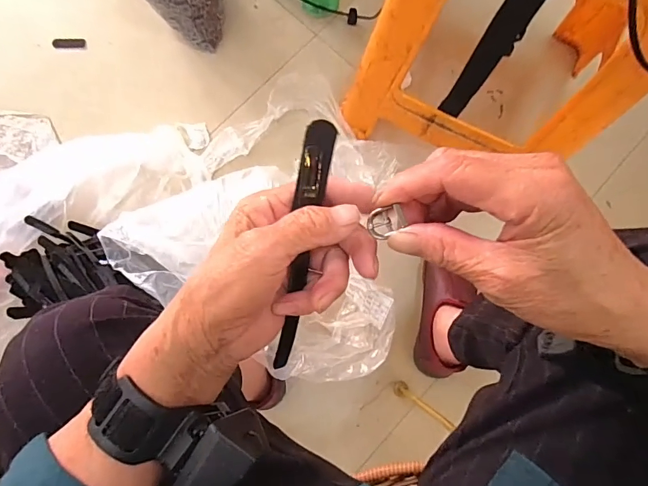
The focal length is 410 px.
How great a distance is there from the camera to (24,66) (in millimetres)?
762

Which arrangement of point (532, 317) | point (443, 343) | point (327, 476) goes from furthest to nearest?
point (443, 343) → point (327, 476) → point (532, 317)

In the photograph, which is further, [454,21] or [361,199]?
[454,21]

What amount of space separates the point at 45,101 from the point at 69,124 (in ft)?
0.233

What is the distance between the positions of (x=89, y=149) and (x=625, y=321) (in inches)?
31.84

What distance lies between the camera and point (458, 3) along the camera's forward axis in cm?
74.0

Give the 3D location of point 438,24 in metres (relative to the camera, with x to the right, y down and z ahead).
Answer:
(0.212, -0.408, 0.776)

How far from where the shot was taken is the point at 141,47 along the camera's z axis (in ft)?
2.581

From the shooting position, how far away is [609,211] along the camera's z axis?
791mm

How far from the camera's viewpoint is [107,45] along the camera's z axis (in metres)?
0.784

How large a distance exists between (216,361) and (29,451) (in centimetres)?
11.2

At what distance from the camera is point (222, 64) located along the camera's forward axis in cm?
80.3

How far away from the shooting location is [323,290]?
21.7 cm

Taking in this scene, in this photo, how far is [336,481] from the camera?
1.233 ft

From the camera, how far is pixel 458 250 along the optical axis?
196 millimetres

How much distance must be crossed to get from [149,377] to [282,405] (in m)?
0.515

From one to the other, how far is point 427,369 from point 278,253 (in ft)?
1.817

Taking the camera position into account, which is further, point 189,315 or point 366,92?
point 366,92

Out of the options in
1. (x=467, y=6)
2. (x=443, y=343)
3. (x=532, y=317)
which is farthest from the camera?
(x=467, y=6)

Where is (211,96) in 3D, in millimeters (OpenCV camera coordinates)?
(-219, -286, 786)

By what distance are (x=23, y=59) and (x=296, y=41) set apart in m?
0.531

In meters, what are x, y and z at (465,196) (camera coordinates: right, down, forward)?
(0.063, -0.021, 0.187)

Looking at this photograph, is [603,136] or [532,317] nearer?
[532,317]
